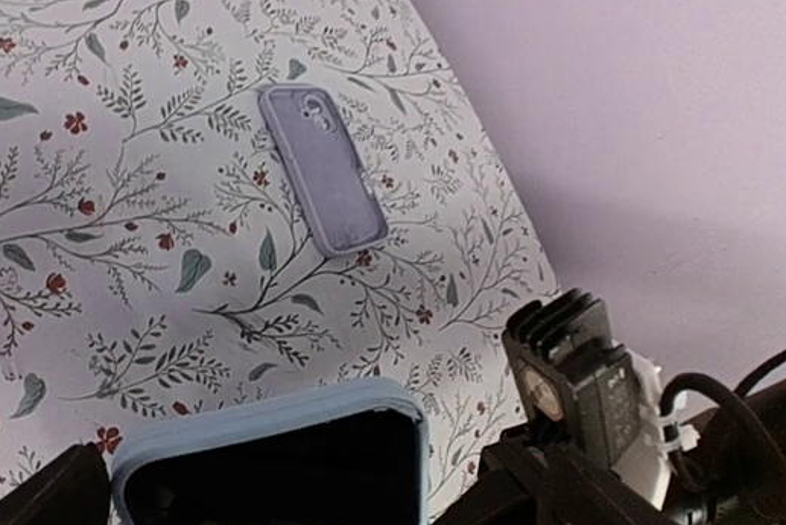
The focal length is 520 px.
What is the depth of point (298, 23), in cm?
49.4
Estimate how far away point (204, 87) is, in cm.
39.0
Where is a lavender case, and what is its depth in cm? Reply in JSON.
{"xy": [336, 197], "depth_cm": 42.1}
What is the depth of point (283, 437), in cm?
10.4
